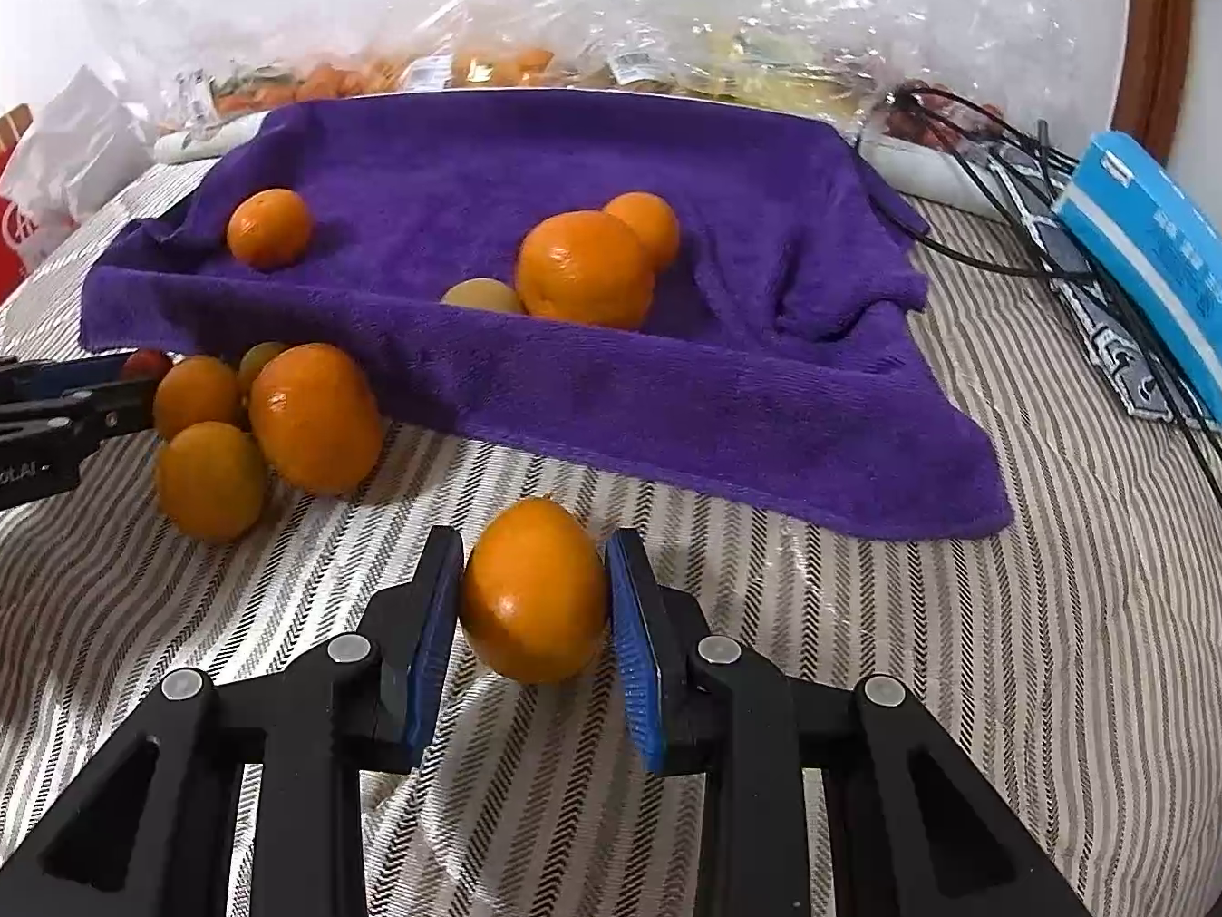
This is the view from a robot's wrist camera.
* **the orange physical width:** 2.8 centimeters
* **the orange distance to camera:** 9.7 centimeters
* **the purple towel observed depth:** 29.7 centimeters
